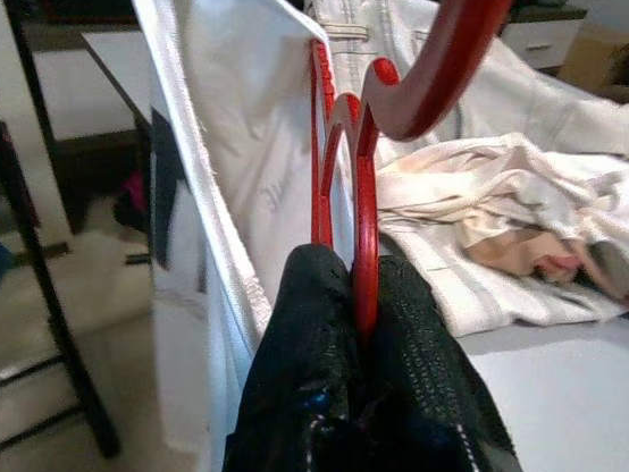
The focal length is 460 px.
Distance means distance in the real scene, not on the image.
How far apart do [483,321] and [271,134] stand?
186 mm

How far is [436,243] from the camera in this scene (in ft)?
1.184

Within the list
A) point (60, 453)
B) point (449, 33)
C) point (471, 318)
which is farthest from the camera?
point (60, 453)

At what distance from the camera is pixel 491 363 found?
298mm

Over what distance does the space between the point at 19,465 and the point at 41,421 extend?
8.1 centimetres

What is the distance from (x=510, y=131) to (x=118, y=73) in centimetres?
47.7

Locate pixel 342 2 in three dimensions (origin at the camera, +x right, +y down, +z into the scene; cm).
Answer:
(2.6, -21.6, 41.8)

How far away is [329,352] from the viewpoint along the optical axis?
61 millimetres

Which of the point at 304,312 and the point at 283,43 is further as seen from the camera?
the point at 283,43

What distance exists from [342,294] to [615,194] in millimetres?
395

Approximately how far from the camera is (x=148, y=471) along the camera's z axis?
0.860m

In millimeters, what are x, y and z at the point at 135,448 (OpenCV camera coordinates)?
(-346, 413, 885)

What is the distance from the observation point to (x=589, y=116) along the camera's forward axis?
46.5cm

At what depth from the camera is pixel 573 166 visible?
43.5cm

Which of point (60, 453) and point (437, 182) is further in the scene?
point (60, 453)

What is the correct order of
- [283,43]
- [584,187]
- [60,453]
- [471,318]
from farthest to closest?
[60,453]
[584,187]
[471,318]
[283,43]

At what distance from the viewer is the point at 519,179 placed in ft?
1.217

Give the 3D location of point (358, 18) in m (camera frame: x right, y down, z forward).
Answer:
(0.041, -0.203, 0.421)

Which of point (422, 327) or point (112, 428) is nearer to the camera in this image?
point (422, 327)

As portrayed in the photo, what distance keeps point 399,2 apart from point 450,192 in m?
0.197

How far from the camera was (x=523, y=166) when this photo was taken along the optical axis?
0.377 m

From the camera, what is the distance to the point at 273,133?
0.675ft
